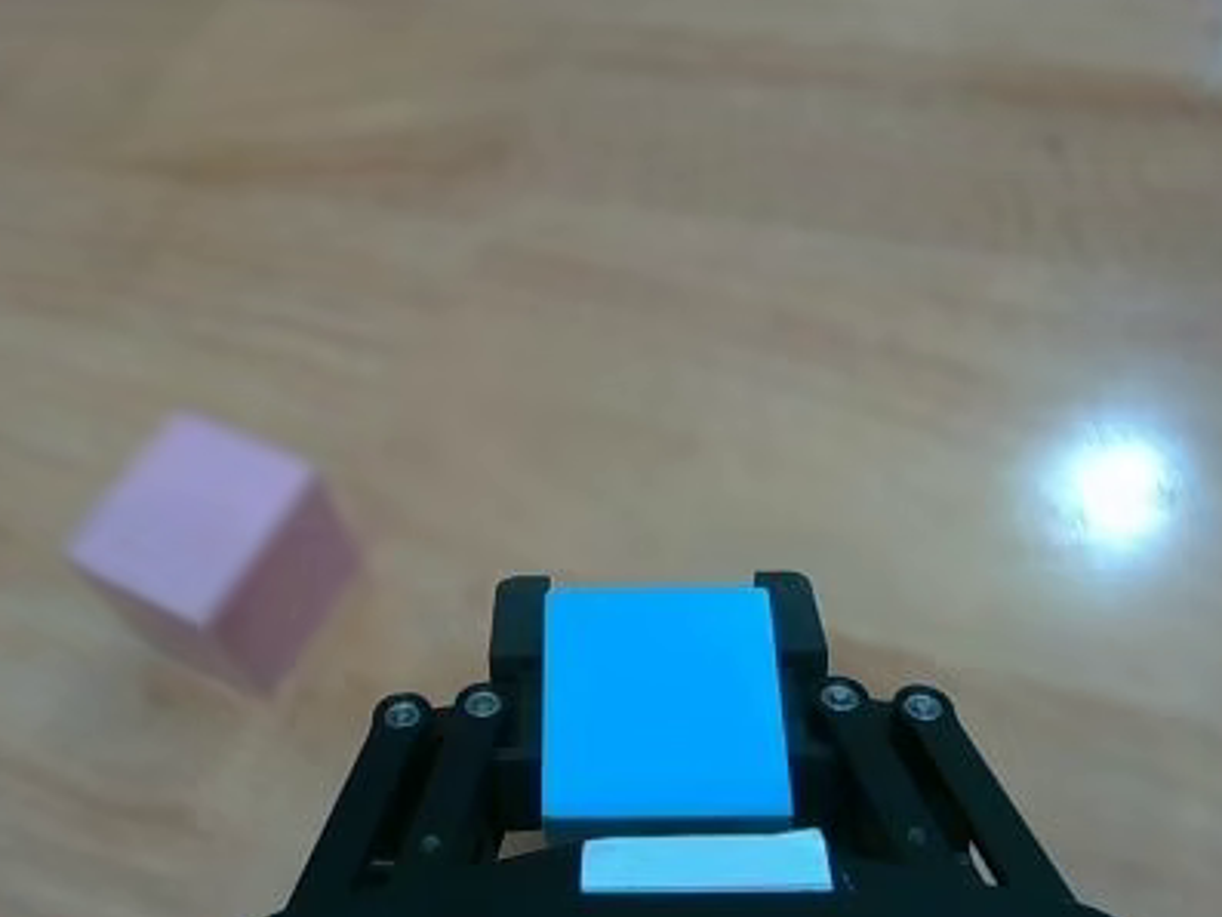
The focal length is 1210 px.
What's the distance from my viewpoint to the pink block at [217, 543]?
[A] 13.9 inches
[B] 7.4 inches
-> B
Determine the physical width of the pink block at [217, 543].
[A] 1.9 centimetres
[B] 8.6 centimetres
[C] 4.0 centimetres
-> C
